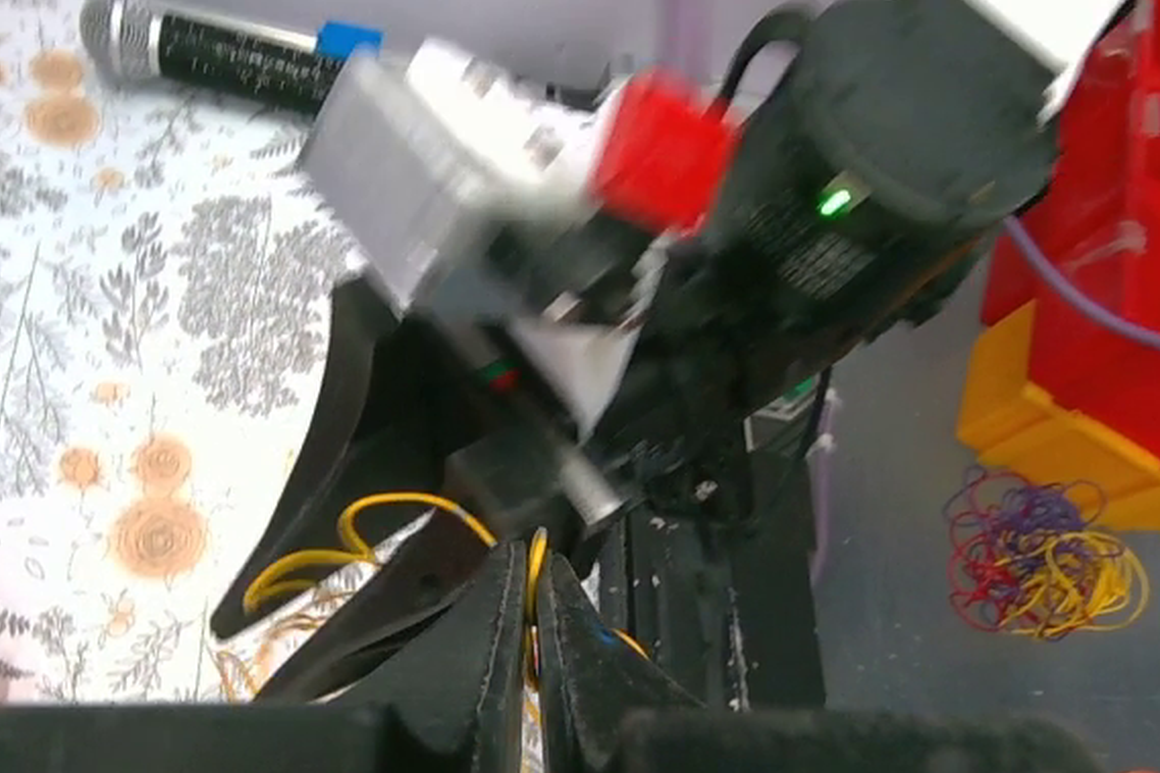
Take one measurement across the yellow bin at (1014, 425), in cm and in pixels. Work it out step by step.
Actual span ≈ 17.0 cm
Edges: (975, 348), (1144, 529)
Apparent span = √((1144 - 975)² + (529 - 348)²) = 248 px
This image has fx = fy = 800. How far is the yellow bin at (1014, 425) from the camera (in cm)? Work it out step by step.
Distance from the camera = focal length × actual span / apparent span = 800 × 17.0 / 248 = 54.8 cm
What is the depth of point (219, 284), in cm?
46.9
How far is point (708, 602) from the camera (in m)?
0.472
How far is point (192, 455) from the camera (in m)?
0.424
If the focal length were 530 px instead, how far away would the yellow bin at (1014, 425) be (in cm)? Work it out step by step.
Distance from the camera = focal length × actual span / apparent span = 530 × 17.0 / 248 = 36.3 cm
